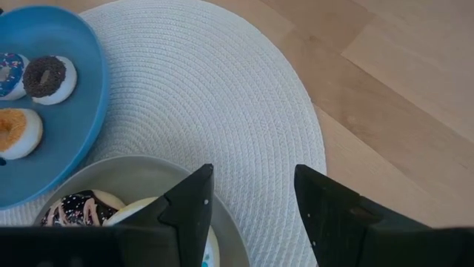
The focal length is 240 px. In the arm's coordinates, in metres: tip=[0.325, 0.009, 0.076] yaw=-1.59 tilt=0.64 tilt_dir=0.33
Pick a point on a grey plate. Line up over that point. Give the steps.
Grey plate: at (135, 177)
Where the gripper would land: (276, 182)
Offset right in the image ≈ -0.117 m
Offset up in the image ≈ 0.004 m
Image right, in the arm's axes = (cos(yaw), sin(yaw)) = (cos(-1.59), sin(-1.59)) = (-0.019, -1.000)
Image up, in the arm's axes = (-sin(yaw), cos(yaw)) = (1.000, -0.019)
Move = offset right × image right + offset up × image up = -0.117 × (-0.019, -1.000) + 0.004 × (1.000, -0.019) = (0.006, 0.117) m
New position = tip + move = (0.325, 0.009) + (0.006, 0.117) = (0.331, 0.126) m
Distance to move = √(0.006² + 0.117²) = 0.117 m
Lined up already (within 0.02 m)? 0.117 ≥ 0.02, so no
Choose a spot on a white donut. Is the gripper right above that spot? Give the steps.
White donut: at (20, 121)
Where the gripper would land: (276, 182)
Offset right in the image ≈ -0.228 m
Offset up in the image ≈ 0.054 m
Image right, in the arm's axes = (cos(yaw), sin(yaw)) = (cos(-1.59), sin(-1.59)) = (-0.019, -1.000)
Image up, in the arm's axes = (-sin(yaw), cos(yaw)) = (1.000, -0.019)
Move = offset right × image right + offset up × image up = -0.228 × (-0.019, -1.000) + 0.054 × (1.000, -0.019) = (0.058, 0.227) m
New position = tip + move = (0.325, 0.009) + (0.058, 0.227) = (0.383, 0.236) m
Distance to move = √(0.058² + 0.227²) = 0.234 m
Lined up (within 0.02 m)? 0.234 ≥ 0.02, so no
